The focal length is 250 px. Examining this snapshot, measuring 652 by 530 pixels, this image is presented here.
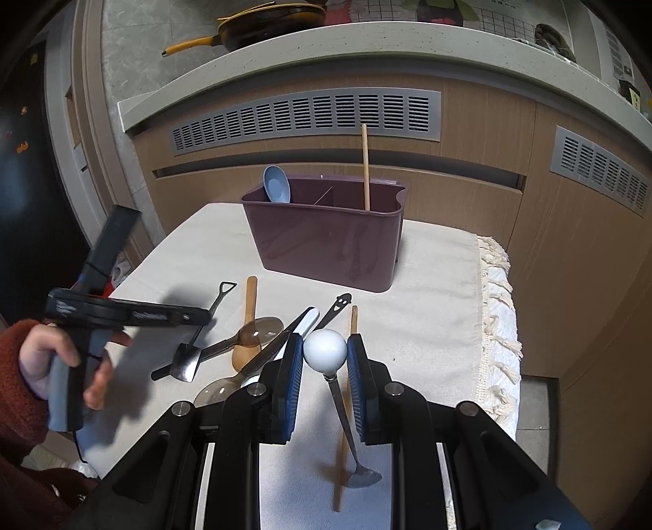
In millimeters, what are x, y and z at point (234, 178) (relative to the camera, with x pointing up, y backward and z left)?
(211, -485, 195)

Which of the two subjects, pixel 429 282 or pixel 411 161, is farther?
pixel 411 161

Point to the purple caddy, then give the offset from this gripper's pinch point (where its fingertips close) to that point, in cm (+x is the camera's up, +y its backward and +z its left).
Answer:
(326, 240), offset (7.5, -13.6, 0.0)

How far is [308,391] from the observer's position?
20.4 cm

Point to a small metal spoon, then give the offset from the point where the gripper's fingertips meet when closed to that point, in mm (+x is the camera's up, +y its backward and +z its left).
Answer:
(325,352), offset (3, 22, 1)

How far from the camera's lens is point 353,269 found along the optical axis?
27.8 centimetres

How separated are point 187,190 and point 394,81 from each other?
545 mm

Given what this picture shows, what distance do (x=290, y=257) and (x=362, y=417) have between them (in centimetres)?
24.9

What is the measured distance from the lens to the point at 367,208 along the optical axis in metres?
0.278

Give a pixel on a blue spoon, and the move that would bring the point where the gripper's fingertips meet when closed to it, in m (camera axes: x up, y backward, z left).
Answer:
(277, 189), offset (0.151, -0.185, 0.064)

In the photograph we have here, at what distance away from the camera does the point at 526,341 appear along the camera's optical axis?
460 millimetres

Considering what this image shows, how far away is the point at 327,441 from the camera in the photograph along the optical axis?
0.168 metres

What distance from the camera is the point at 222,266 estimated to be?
35.5cm

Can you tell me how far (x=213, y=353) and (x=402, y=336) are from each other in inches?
7.77

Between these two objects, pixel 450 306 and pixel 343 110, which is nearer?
pixel 450 306

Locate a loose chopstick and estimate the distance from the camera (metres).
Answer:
(353, 318), 0.263 metres

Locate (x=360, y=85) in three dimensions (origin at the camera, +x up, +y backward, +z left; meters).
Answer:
(0.284, -0.290, -0.052)

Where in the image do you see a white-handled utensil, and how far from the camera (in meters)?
[308,320], 0.260 meters

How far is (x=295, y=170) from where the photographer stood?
0.429 m

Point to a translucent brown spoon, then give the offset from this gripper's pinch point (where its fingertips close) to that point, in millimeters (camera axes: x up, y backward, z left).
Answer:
(261,328), offset (-18, -127, 68)

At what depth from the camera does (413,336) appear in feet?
0.769

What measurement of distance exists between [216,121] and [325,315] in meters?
0.440
